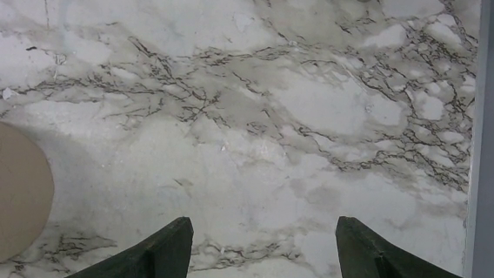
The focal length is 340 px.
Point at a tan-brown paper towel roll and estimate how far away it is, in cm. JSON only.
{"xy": [26, 175], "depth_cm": 24.2}
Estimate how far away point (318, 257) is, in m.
0.281
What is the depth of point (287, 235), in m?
0.277
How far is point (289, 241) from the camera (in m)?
0.277
